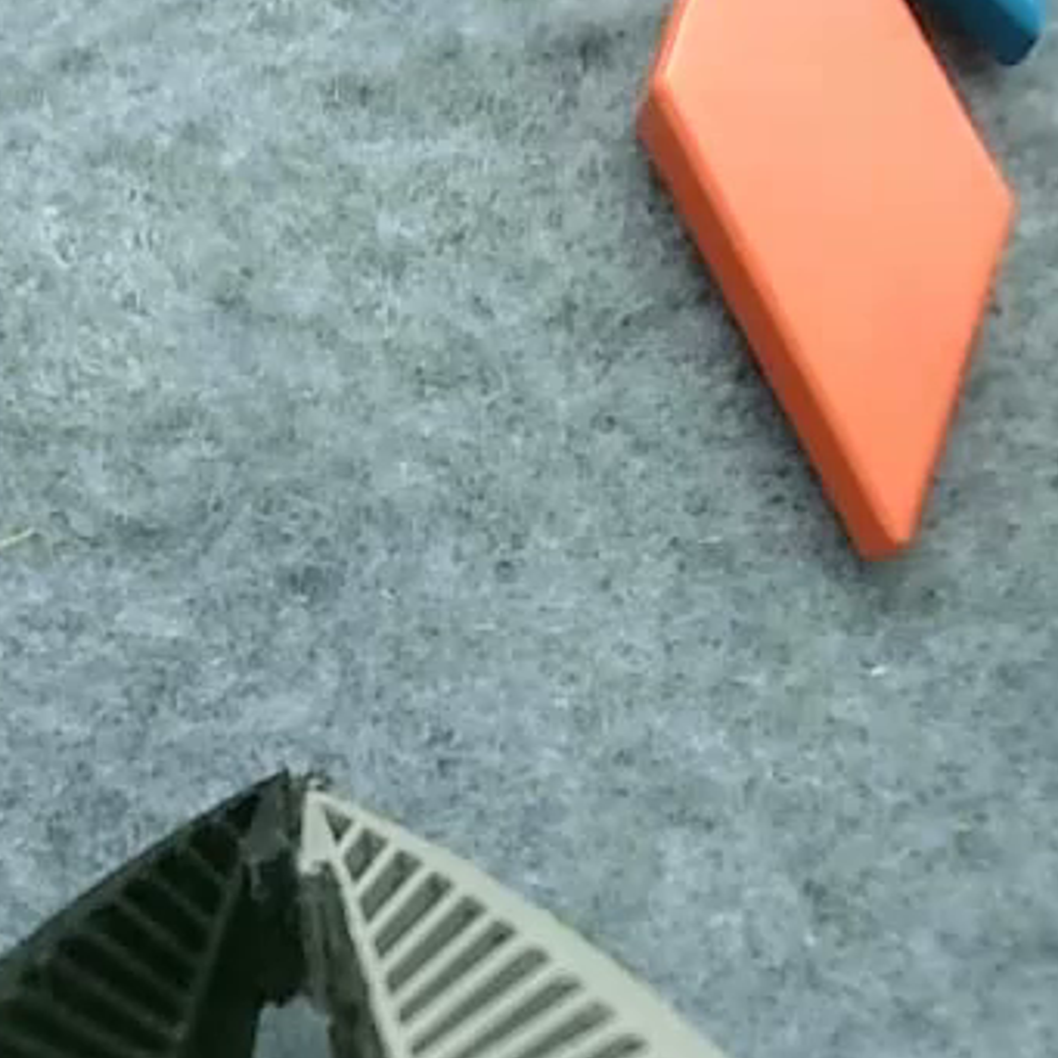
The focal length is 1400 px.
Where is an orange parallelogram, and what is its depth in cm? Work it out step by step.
Location: (829, 224)
Endpoints: (707, 262), (973, 122)
Span in the image = sqrt((973 - 707)^2 + (262 - 122)^2) = 301 px
Actual span: about 2.7 cm
Depth = focal length * actual span / span in the image = 1400 * 2.7 / 301 = 12.6 cm
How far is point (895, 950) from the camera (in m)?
0.13
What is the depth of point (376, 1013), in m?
0.10
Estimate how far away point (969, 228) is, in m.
0.13
